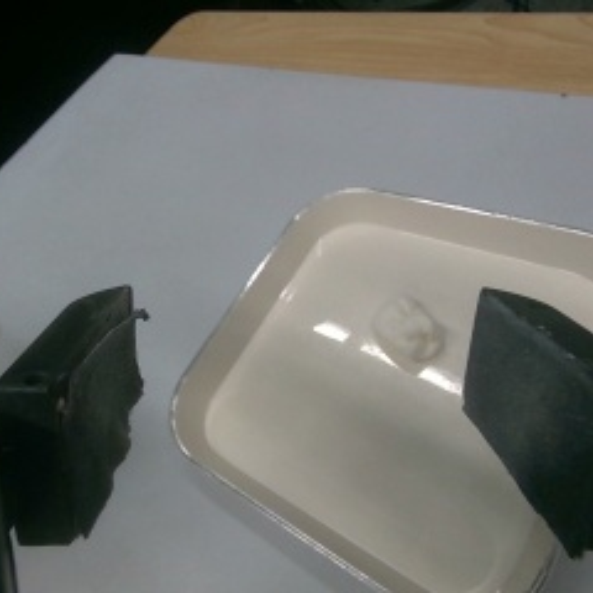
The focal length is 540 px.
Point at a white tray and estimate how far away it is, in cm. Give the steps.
Pixel: (327, 428)
Edge pixels: (334, 559), (465, 207)
Size in pixels = √((465 − 334)² + (559 − 207)²) = 376 px
Physical size ≈ 15.2 cm
Depth = focal length × physical size / size in pixels = 540 × 15.2 / 376 = 21.8 cm
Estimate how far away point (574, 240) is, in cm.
20.6
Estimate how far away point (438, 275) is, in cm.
23.7
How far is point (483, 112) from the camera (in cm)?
28.6
